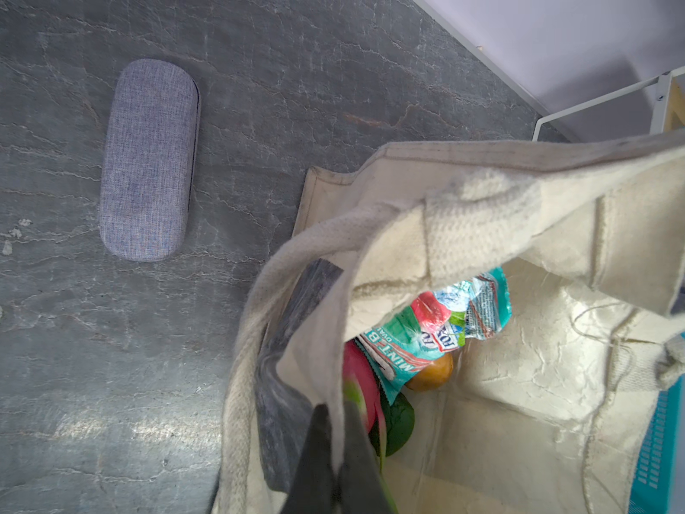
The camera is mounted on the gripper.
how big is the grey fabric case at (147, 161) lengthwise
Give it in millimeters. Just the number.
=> 159
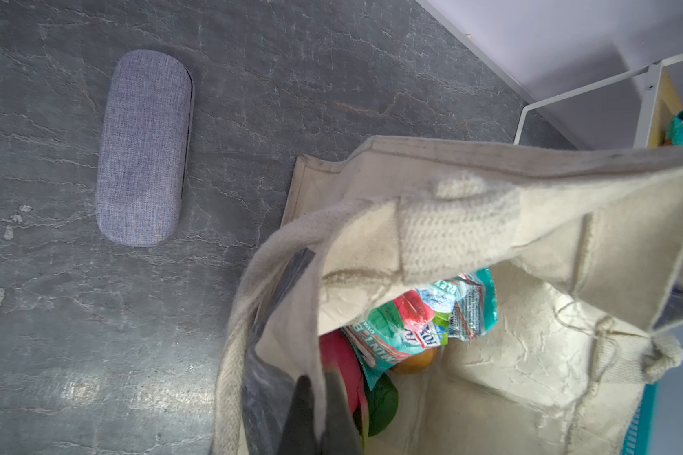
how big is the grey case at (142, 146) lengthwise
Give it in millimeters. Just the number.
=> 159
